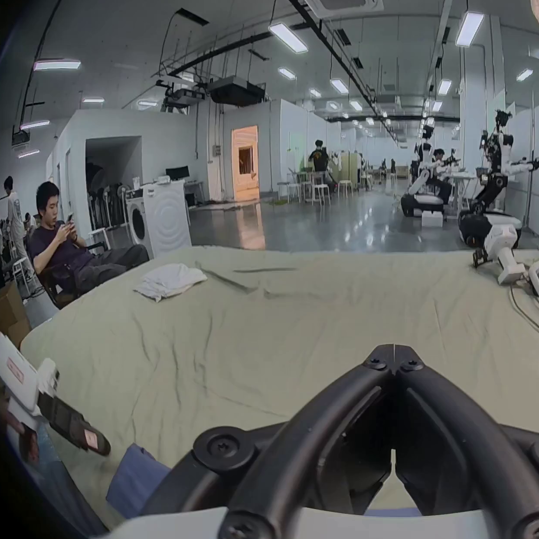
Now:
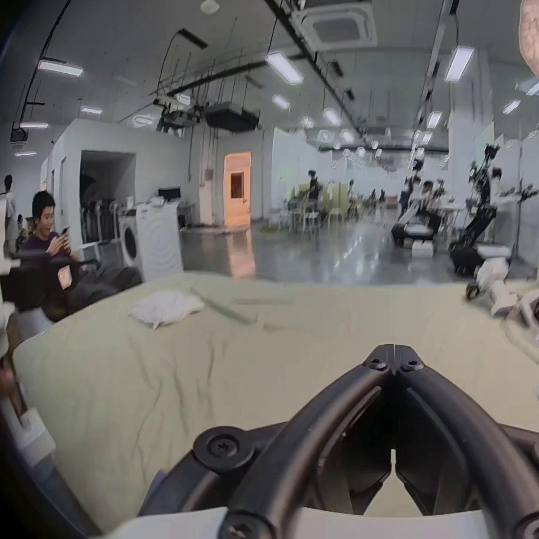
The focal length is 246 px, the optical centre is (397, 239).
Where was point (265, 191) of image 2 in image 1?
[273, 163]
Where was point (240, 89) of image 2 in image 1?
[244, 63]
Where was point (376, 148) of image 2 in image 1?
[386, 117]
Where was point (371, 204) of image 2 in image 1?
[381, 175]
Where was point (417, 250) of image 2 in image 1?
[427, 219]
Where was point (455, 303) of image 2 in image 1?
[462, 271]
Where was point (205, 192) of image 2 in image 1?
[213, 169]
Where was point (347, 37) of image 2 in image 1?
[352, 3]
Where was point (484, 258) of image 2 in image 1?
[493, 224]
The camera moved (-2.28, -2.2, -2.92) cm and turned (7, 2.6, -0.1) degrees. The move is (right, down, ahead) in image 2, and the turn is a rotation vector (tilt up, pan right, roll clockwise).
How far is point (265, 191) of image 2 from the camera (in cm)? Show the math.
In image 1: (273, 163)
Lens distortion: too large to triangulate
Depth by eye ≈ 636.3 cm
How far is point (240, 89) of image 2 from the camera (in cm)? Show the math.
In image 1: (244, 63)
Lens distortion: too large to triangulate
Depth by eye ≈ 517.7 cm
